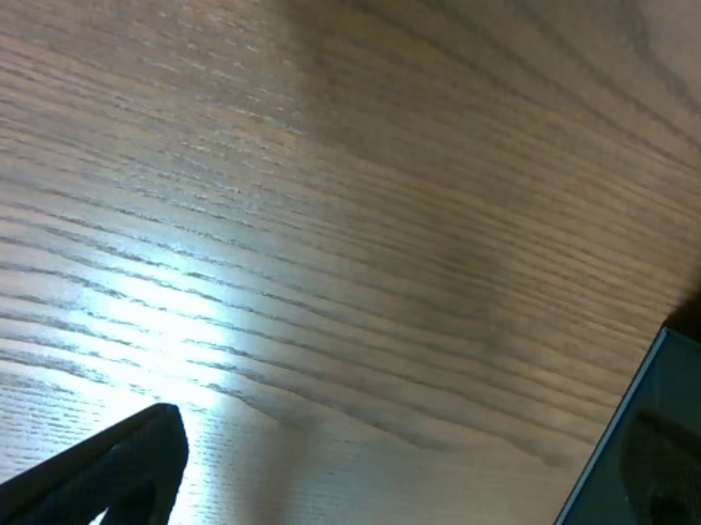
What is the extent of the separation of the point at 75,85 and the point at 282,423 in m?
0.17

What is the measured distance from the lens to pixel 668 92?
218mm

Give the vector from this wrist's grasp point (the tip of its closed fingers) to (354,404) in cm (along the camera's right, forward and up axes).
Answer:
(-0.7, 15.5, -4.1)

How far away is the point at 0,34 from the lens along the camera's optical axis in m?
0.18

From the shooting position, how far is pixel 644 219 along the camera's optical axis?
0.24 m

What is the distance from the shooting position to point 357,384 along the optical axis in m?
0.25

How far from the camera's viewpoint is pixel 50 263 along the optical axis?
21.1 cm

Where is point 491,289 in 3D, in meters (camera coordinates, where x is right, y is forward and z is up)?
(0.073, 0.239, -0.014)

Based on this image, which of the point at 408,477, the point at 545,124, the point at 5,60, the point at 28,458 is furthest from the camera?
the point at 408,477

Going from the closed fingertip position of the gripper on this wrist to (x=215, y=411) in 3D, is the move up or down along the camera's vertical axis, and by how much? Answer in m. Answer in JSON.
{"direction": "down", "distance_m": 0.040}

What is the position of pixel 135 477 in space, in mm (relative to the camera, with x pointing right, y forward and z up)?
(-36, 83, -36)

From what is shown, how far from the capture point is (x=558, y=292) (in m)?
0.24

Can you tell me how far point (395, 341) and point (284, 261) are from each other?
7.0cm

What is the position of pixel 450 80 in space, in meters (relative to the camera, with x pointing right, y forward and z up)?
(0.044, 0.206, 0.080)

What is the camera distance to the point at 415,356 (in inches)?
9.64

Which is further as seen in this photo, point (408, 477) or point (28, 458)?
point (408, 477)

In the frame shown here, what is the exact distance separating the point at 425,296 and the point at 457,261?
0.93 inches

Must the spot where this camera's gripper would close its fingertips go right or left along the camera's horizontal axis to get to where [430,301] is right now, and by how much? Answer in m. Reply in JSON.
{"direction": "right", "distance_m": 0.032}

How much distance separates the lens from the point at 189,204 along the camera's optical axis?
210 mm

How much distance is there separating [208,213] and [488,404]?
178 mm

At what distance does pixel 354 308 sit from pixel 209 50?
0.418 ft

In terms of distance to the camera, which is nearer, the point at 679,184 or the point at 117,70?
the point at 117,70

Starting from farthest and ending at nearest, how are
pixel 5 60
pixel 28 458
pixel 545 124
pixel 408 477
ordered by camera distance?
pixel 408 477
pixel 28 458
pixel 545 124
pixel 5 60

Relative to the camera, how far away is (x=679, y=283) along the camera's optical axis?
0.25m

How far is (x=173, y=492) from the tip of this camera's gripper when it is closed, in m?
0.05

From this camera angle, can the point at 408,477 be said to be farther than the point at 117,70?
Yes

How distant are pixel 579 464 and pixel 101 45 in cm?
33.0
